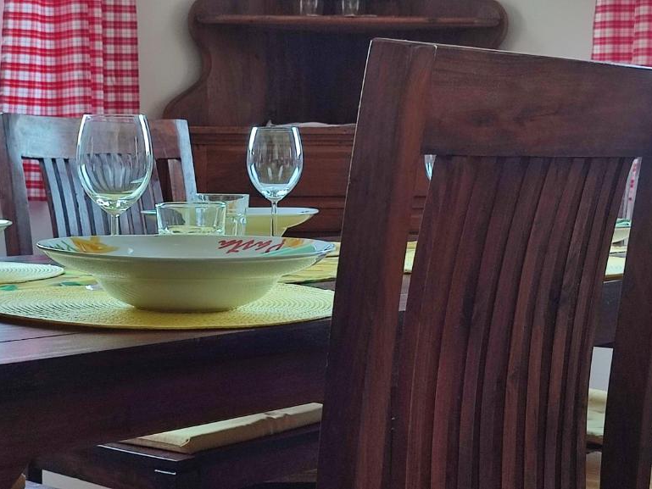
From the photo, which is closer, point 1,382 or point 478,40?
point 1,382

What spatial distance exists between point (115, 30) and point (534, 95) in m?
2.38

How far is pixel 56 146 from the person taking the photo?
170 centimetres

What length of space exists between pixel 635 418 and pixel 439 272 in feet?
0.95

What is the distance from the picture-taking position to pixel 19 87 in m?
2.64

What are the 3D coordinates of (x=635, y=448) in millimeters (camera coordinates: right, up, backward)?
(240, -159, -811)

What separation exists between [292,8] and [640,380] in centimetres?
238

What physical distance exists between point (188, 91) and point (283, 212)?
5.16ft

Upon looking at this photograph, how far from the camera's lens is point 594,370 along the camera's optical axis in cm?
301

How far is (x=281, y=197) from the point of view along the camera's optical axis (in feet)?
4.57

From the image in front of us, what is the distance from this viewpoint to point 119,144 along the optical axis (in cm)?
108

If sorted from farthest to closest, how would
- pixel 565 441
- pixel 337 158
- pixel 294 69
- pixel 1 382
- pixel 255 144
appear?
pixel 294 69, pixel 337 158, pixel 255 144, pixel 565 441, pixel 1 382

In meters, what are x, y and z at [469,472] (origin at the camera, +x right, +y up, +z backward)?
(0.10, -0.15, -0.69)

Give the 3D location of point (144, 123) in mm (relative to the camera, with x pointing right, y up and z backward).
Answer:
(-202, 135, -1137)

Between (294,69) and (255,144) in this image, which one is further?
(294,69)

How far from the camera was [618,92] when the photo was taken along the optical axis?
69cm

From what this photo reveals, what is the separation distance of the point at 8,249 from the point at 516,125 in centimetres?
140

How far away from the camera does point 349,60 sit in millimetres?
3185

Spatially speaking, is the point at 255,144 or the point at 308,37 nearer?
the point at 255,144

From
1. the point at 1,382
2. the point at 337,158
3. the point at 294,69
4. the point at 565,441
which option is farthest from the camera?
the point at 294,69

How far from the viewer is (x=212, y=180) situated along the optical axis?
8.61 ft

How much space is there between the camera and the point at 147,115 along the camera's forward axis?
2960mm

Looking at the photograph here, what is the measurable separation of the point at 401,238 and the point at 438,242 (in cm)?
8
